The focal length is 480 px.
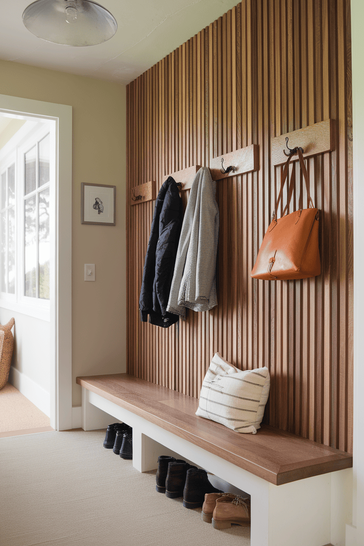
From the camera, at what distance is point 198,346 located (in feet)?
9.15

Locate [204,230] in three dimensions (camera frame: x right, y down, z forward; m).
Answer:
(0.12, -0.23, 2.54)

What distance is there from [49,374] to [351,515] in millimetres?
2557

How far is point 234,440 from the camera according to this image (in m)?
1.99

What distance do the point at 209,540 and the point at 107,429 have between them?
1.31 meters

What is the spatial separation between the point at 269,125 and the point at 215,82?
0.59 meters

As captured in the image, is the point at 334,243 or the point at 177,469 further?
the point at 177,469

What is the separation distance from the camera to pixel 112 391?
9.67ft

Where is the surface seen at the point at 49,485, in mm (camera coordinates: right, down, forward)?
(-679, 1087, 2453)

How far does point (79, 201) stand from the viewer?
11.4 ft

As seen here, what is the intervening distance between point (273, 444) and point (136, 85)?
2729 millimetres

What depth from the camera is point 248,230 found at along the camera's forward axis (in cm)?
241

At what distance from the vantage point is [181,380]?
2.94 m

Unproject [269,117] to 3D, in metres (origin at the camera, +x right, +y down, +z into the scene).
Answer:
(0.42, -0.74, 2.29)

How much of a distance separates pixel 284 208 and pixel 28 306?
2.93 m

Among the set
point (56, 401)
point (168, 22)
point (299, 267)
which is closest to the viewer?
point (299, 267)

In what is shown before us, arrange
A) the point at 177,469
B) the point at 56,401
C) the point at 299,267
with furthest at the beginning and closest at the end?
the point at 56,401 → the point at 177,469 → the point at 299,267

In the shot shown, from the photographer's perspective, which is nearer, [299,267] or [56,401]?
[299,267]

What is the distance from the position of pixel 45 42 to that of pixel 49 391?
8.05 feet

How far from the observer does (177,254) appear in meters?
2.71

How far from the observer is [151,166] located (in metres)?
3.35

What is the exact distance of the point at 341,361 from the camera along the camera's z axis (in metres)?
1.89

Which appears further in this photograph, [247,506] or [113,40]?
[113,40]
